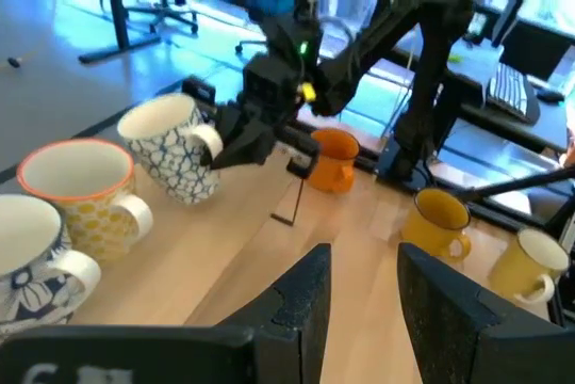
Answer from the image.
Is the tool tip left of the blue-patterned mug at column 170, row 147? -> nope
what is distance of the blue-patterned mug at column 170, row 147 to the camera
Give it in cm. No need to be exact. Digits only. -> 35
